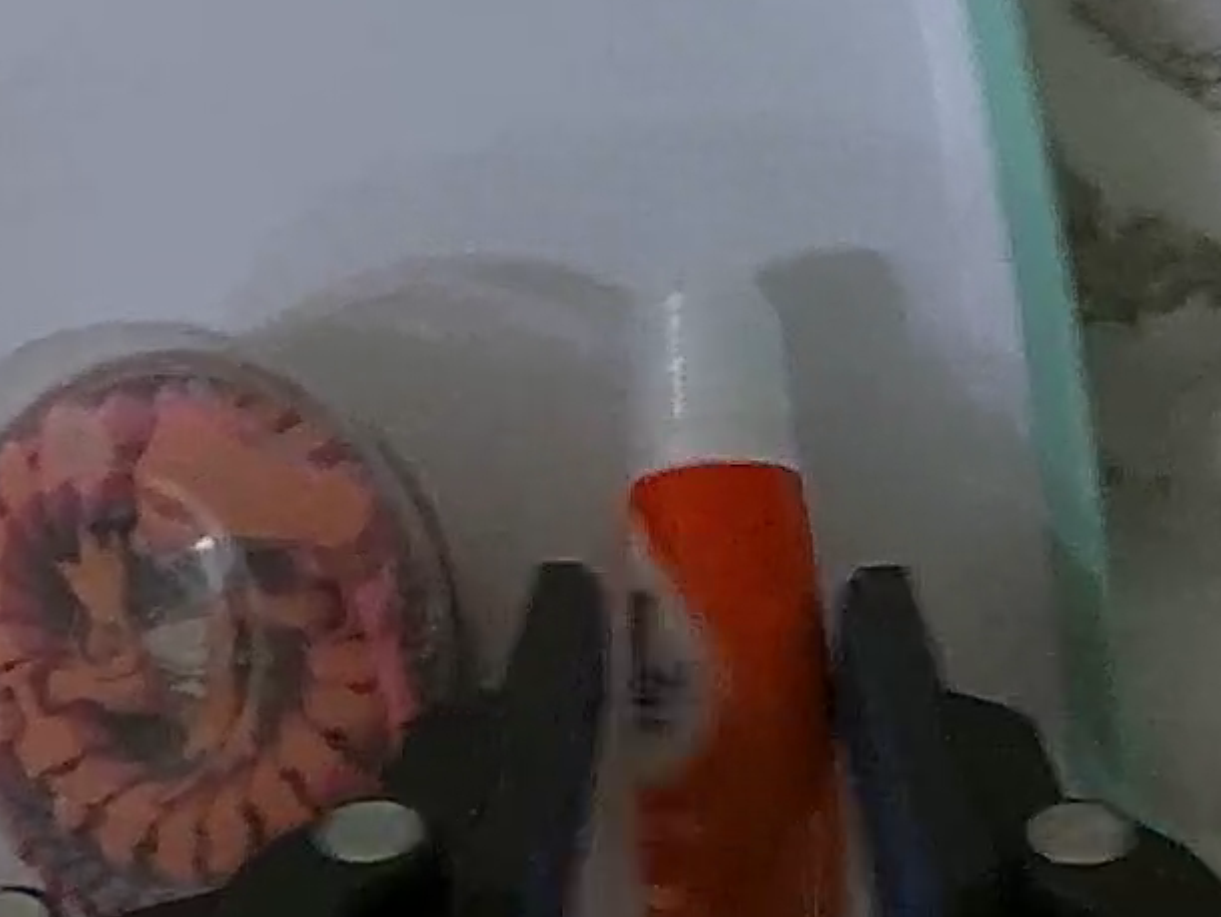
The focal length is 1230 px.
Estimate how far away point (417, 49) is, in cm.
16.6
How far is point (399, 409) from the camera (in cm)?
15.1
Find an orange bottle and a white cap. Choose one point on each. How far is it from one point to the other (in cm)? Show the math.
Orange bottle: pixel (737, 813), depth ≈ 11.0 cm
White cap: pixel (713, 353), depth ≈ 14.0 cm
Difference across the image ≈ 4.3 cm
Depth difference = 14.0 - 11.0 = 3.0 cm
Distance = √(difference across the image² + depth difference²) = √(4.3² + 3.0²) = 5.2 cm
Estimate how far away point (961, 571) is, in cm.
14.6
